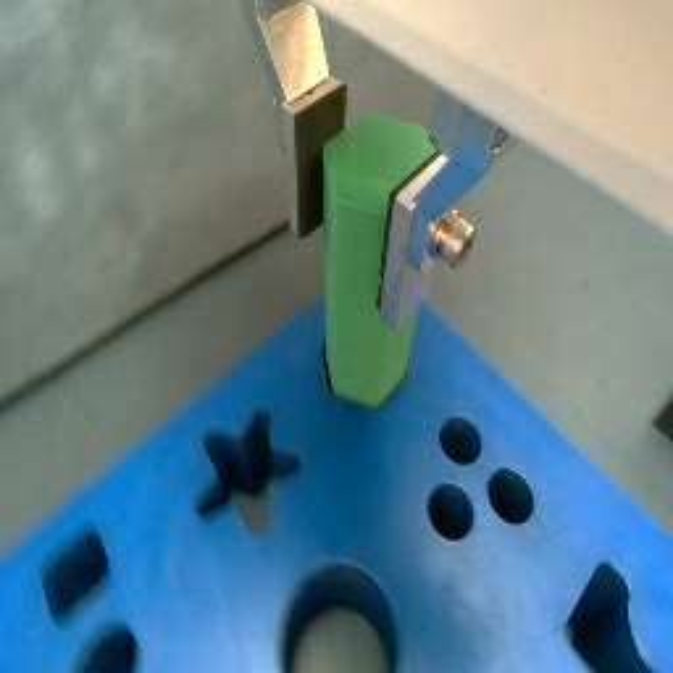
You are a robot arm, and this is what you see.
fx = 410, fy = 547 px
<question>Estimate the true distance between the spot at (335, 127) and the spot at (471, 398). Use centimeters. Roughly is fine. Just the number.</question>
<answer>11</answer>
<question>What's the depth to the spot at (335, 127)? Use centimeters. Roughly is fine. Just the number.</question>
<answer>14</answer>
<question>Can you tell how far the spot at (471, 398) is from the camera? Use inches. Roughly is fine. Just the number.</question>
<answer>8</answer>
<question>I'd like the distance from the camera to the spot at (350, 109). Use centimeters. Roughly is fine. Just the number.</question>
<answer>36</answer>
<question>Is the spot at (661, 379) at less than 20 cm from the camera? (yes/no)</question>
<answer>no</answer>
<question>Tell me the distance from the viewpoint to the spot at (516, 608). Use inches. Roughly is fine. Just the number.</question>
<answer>6</answer>
